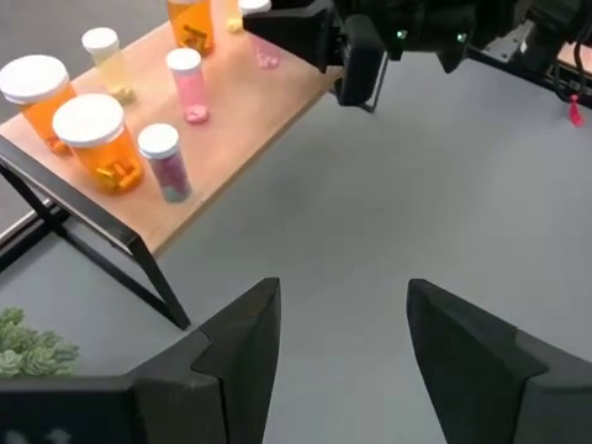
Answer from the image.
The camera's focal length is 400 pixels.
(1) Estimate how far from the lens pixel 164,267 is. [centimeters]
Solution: Around 44.8 cm.
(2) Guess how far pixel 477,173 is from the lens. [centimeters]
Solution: Around 53.5 cm.
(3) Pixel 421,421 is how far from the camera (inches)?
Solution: Around 14.7 in.
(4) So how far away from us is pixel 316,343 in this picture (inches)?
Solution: Around 16.1 in.
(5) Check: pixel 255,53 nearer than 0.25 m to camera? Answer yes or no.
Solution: No.
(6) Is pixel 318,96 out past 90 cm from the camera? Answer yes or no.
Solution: No.
